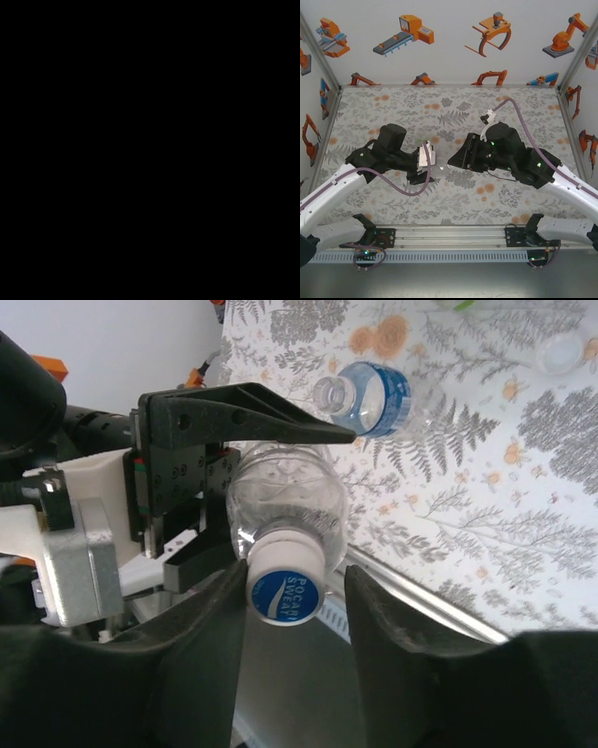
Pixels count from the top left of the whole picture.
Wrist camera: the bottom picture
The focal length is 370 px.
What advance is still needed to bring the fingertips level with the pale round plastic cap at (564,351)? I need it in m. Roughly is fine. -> 0.23 metres.
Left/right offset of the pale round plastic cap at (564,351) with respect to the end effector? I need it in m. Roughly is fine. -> 0.22 metres right.
